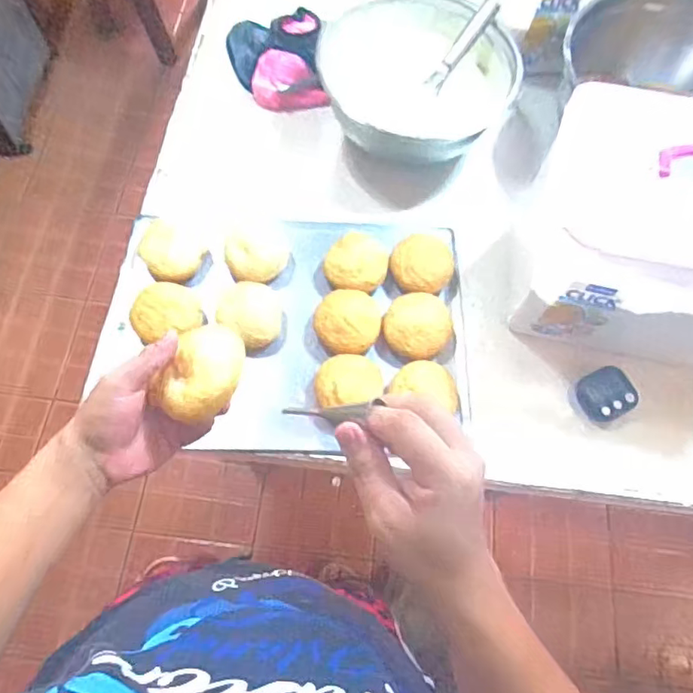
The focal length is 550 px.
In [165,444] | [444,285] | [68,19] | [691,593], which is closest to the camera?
[165,444]

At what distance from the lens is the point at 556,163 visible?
743 millimetres

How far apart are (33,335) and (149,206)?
3.207 ft

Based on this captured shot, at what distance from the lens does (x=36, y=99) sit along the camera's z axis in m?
1.641

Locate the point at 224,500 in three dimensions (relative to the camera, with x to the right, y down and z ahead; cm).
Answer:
(-30.9, 39.1, 138.3)

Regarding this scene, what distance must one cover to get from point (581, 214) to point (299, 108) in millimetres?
435

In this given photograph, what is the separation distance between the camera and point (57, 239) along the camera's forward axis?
157.1cm

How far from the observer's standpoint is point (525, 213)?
2.524 ft

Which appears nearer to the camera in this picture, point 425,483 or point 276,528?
point 425,483

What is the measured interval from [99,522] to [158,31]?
4.715 feet

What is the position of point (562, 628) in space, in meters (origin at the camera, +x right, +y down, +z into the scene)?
(0.505, 0.660, 1.275)

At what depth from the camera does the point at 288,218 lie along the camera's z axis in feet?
2.576

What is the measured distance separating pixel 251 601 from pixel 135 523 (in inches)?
44.07

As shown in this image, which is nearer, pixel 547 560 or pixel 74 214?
pixel 547 560

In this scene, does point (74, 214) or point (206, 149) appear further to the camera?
point (74, 214)

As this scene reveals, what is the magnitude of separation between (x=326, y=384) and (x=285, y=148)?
0.382 m

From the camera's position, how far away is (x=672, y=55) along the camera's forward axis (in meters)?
0.693

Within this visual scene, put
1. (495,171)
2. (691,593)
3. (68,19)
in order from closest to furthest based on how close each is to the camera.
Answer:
(495,171) < (691,593) < (68,19)

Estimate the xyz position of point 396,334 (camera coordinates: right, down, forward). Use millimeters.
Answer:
(63, -16, 683)

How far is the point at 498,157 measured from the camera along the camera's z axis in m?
0.807

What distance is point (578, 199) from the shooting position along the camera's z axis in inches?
28.62

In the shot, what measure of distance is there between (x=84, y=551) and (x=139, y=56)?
1.453 m

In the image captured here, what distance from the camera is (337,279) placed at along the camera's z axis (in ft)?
2.355
